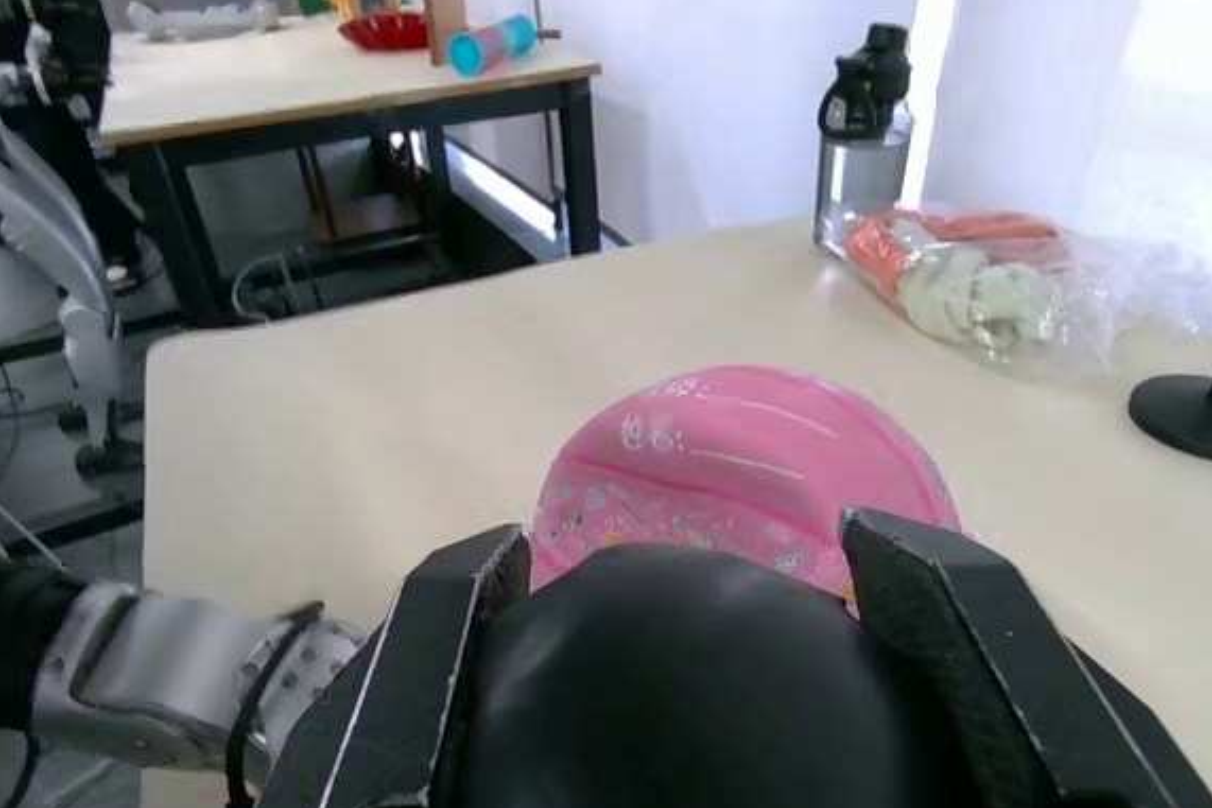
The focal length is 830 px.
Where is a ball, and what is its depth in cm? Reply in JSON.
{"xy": [746, 467], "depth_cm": 32.4}
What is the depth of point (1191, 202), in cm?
66.5
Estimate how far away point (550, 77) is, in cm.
137.4
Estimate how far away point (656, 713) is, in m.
0.064
